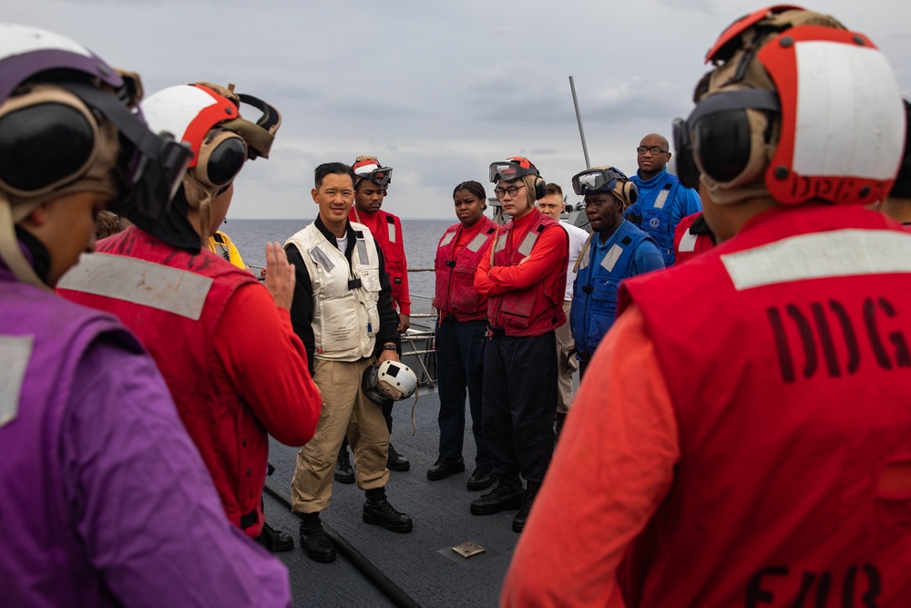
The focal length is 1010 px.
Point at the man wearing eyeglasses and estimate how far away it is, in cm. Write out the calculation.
Location: (520, 340)
Edge pixels: (517, 531), (526, 159)
Size in the image = sqrt((526 - 517)^2 + (531 - 159)^2) = 372 px
Physical size ≈ 178.5 cm
Depth = focal length * physical size / size in the image = 1010 * 178.5 / 372 = 484.6 cm
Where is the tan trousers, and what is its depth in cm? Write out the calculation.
Location: (332, 432)
Edge pixels: (323, 509), (358, 361)
Size in the image = sqrt((358 - 323)^2 + (509 - 361)^2) = 152 px
Physical size ≈ 67.3 cm
Depth = focal length * physical size / size in the image = 1010 * 67.3 / 152 = 447.2 cm
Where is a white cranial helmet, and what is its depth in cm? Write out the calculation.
Location: (389, 381)
Edge pixels: (361, 382), (416, 381)
Size in the image = sqrt((416 - 361)^2 + (382 - 381)^2) = 55 px
Physical size ≈ 24.5 cm
Depth = focal length * physical size / size in the image = 1010 * 24.5 / 55 = 449.9 cm
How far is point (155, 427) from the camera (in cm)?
209.6
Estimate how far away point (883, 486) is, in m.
2.23
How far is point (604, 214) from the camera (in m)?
4.75
